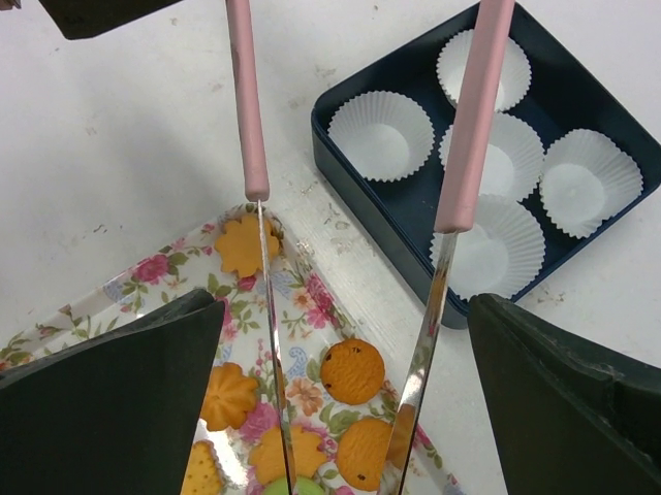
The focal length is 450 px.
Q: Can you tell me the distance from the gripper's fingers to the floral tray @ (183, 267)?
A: 207 millimeters
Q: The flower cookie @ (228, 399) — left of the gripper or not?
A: Yep
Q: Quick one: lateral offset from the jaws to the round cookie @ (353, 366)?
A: 4 millimeters right
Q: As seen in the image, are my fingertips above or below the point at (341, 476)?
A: Above
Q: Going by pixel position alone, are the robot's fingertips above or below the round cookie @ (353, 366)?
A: Above
